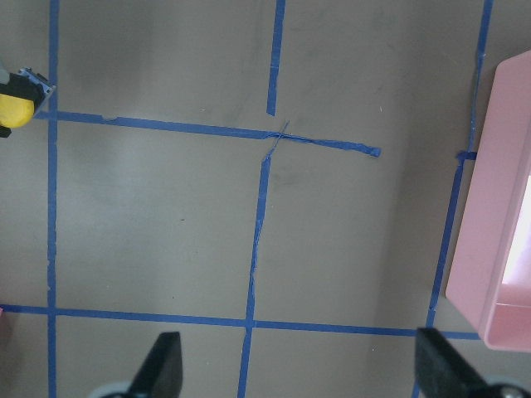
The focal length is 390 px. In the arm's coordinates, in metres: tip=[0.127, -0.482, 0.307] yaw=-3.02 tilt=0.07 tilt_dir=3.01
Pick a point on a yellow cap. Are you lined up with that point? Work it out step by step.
Yellow cap: at (17, 109)
Going straight down, the gripper lands at: (261, 217)
Error right in the image: about -0.200 m
Error up in the image: about 0.117 m
Image right, in the arm's axes = (cos(yaw), sin(yaw)) = (cos(-3.02), sin(-3.02)) = (-0.993, -0.121)
Image up, in the arm's axes = (-sin(yaw), cos(yaw)) = (0.121, -0.993)
Move = error right * image right + error up * image up = -0.200 * (-0.993, -0.121) + 0.117 * (0.121, -0.993) = (0.213, -0.092) m
New position = tip + move = (0.127, -0.482) + (0.213, -0.092) = (0.340, -0.574) m
Length of the move = sqrt(0.213^2 + (-0.092)^2) = 0.232 m
Lined up (within 0.02 m)? 0.232 >= 0.02, so no
